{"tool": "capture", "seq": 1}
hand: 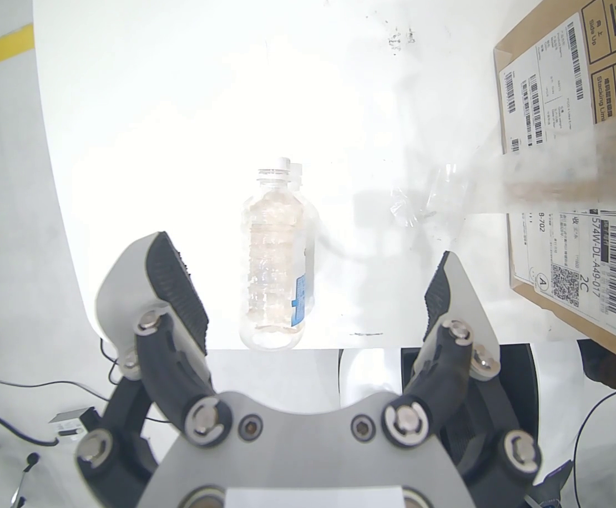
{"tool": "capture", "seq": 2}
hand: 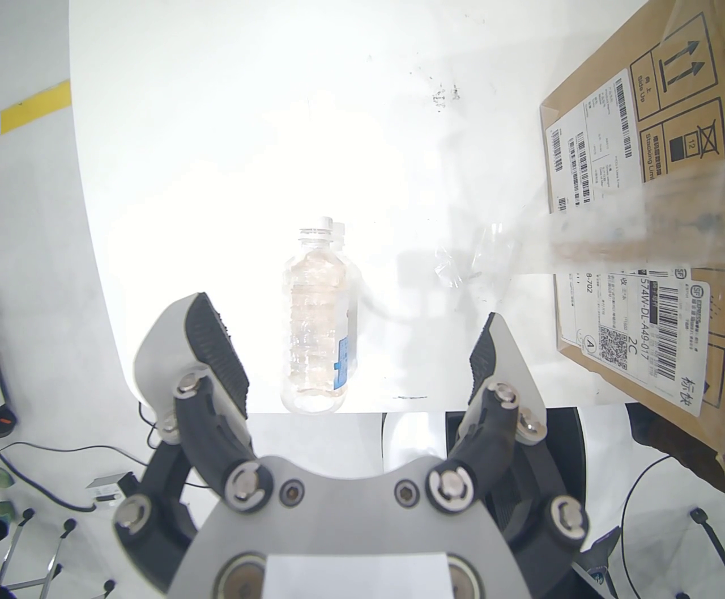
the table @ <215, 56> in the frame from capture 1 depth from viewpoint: 253 mm.
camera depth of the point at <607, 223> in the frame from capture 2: 183 mm.
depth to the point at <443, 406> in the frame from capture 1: 65 mm.
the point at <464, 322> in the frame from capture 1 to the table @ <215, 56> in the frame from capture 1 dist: 314 mm.
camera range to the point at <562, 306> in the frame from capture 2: 254 mm.
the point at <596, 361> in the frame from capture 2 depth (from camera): 214 mm.
